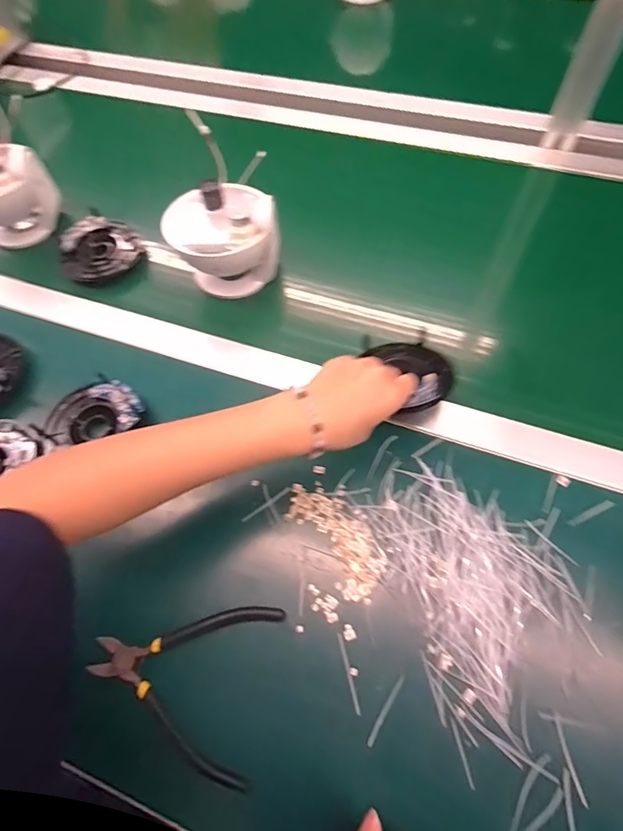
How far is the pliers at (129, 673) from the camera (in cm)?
33.5
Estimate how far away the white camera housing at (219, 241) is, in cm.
48.6
